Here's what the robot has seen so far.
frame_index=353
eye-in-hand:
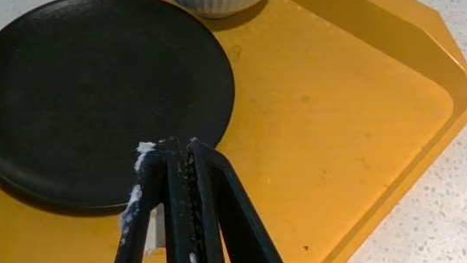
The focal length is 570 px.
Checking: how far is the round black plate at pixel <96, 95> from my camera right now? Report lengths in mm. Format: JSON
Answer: {"answer_mm": 425}
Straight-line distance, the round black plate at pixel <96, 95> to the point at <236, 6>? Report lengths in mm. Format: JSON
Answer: {"answer_mm": 133}
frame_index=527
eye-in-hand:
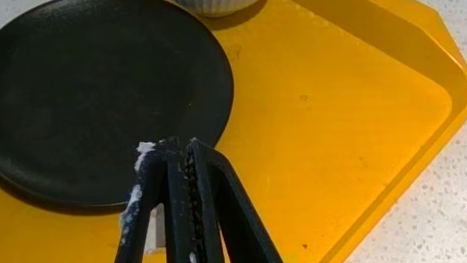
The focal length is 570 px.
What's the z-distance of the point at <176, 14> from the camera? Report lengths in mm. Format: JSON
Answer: {"answer_mm": 468}
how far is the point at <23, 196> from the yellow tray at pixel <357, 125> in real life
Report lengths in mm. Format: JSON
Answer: {"answer_mm": 253}
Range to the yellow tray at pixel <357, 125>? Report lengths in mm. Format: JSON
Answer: {"answer_mm": 444}
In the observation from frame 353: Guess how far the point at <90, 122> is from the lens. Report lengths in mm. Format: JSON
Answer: {"answer_mm": 410}
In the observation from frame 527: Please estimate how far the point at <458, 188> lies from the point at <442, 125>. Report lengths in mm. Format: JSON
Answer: {"answer_mm": 53}
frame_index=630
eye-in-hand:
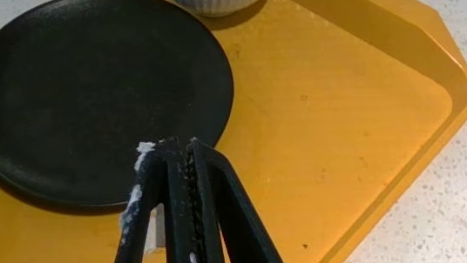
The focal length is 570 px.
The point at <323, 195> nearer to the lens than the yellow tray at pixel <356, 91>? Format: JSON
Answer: {"answer": true}
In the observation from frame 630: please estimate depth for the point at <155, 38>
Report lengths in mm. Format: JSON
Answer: {"answer_mm": 462}
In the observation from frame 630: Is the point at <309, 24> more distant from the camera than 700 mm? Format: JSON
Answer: {"answer": false}
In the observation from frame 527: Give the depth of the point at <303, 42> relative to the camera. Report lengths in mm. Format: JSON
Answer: {"answer_mm": 492}
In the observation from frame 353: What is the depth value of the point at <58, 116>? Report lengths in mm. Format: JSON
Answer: {"answer_mm": 409}
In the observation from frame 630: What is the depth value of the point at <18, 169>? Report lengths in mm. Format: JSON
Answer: {"answer_mm": 374}
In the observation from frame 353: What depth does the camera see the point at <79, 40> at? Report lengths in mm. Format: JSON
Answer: {"answer_mm": 449}
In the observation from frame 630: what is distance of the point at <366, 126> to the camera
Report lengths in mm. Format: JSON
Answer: {"answer_mm": 444}
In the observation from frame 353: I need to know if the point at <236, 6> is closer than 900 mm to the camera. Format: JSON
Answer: {"answer": true}
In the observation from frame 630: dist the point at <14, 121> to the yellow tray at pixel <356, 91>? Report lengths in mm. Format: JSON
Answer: {"answer_mm": 265}
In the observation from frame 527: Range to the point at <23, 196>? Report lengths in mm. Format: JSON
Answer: {"answer_mm": 377}
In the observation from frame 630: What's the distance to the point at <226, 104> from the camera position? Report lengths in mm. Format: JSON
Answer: {"answer_mm": 431}
